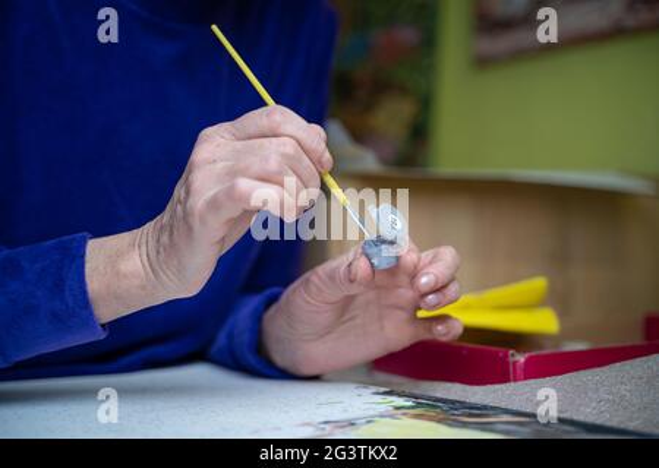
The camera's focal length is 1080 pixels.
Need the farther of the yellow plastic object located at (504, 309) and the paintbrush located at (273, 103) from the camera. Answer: The yellow plastic object.
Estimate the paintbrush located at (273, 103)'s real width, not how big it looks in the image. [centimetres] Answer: About 0.6 cm.
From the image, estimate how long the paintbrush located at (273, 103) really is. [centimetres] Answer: About 16.5 cm.
